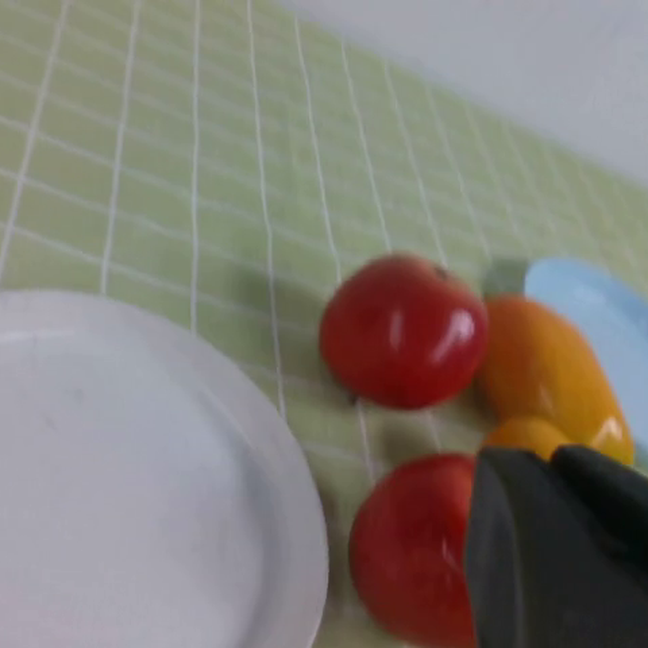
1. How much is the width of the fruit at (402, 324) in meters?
0.076m
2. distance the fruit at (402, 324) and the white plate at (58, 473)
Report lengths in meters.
0.168m
